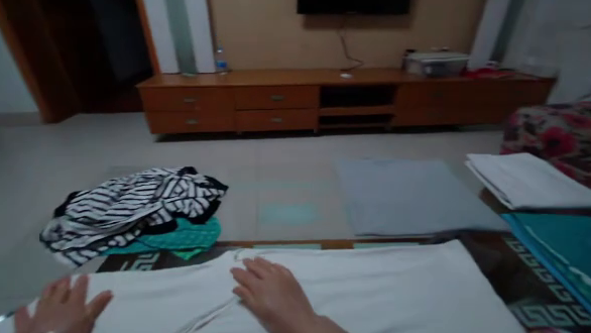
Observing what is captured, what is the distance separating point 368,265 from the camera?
0.540 metres

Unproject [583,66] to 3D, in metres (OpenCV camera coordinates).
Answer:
(1.632, -0.754, 1.659)

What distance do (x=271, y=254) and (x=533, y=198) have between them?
577mm

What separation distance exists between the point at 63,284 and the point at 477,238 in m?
0.934

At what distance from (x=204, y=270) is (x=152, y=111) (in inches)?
66.40

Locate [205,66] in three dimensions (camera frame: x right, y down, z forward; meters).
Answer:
(-0.615, -0.903, 2.050)

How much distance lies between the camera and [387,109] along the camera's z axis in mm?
1925

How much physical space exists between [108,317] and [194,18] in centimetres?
205.2

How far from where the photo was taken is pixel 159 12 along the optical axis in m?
1.776

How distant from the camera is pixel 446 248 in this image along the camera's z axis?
579 mm

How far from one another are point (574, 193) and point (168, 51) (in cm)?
220.9

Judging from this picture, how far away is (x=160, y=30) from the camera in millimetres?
1867

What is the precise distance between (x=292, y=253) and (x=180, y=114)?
63.55 inches

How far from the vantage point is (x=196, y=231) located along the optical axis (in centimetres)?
64.0

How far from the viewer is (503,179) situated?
2.503ft

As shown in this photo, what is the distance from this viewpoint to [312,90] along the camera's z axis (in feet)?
6.083

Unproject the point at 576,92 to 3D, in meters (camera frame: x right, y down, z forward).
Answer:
(1.634, -0.575, 1.733)

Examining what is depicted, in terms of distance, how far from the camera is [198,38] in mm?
1922
